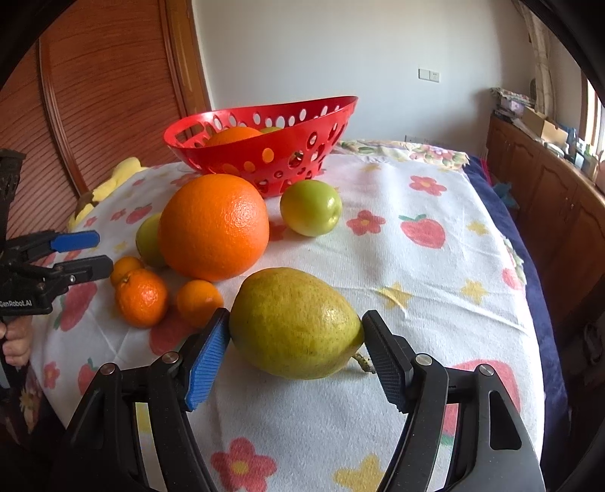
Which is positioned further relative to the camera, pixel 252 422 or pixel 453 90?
pixel 453 90

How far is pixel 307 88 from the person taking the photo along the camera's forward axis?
1.566m

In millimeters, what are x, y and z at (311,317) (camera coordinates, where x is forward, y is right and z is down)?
(94, 6, 28)

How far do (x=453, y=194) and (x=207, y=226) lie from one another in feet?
0.937

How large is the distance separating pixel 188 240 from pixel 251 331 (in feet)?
0.237

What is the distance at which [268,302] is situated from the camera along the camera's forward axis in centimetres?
9.8

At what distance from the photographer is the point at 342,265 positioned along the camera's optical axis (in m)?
0.181

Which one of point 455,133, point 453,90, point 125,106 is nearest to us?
point 125,106

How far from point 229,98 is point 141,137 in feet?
4.356

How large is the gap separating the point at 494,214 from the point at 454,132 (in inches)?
51.14

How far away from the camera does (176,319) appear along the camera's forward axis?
0.157 meters

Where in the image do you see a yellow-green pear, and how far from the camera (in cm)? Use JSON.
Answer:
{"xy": [293, 322], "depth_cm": 9.3}

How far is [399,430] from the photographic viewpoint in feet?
0.292

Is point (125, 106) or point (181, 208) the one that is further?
point (125, 106)

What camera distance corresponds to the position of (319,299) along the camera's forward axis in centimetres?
9.9

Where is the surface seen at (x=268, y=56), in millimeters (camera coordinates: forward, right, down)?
(1410, -228, -1587)

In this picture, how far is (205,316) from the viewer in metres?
0.137

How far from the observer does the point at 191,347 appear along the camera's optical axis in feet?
0.272
